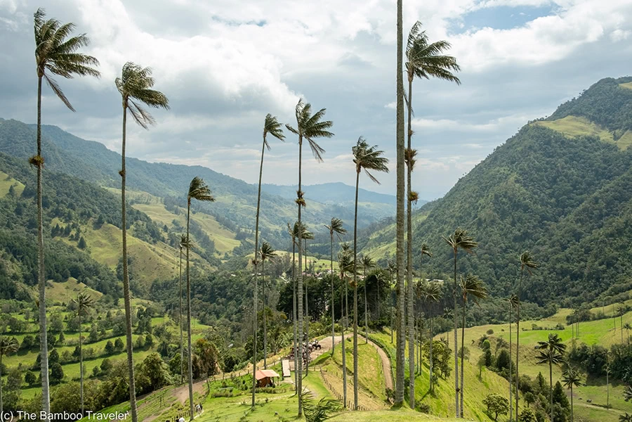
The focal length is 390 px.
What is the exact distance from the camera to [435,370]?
64.3 metres

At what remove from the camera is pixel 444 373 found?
6538 cm

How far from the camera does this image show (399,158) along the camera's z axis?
62.1ft

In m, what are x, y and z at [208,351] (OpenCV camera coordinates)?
(-16.60, 21.71, 59.91)

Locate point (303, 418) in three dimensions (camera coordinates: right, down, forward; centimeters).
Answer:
(-85, 1353, 2520)

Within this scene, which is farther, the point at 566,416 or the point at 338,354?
the point at 566,416

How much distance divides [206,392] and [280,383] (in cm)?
878

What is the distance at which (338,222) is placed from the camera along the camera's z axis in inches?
1772

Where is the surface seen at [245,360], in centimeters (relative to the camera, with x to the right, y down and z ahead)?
(-1274, 2695, 6981)

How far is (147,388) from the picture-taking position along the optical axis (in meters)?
61.3

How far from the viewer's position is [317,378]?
4194 cm

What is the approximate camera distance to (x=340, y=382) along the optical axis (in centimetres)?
4422

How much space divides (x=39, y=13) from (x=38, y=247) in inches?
406

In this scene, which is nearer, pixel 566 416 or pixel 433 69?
pixel 433 69

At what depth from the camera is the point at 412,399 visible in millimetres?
22703

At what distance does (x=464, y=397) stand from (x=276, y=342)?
32.3 metres

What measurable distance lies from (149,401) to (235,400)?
19.3 m

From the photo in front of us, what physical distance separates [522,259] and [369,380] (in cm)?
2432

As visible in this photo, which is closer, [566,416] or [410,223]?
[410,223]

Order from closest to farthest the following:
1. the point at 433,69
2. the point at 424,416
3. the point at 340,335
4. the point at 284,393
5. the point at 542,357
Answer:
the point at 424,416 < the point at 433,69 < the point at 284,393 < the point at 542,357 < the point at 340,335

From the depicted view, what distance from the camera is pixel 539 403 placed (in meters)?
79.3

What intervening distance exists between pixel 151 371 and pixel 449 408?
45671mm

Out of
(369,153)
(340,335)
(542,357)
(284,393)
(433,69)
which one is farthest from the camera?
(340,335)
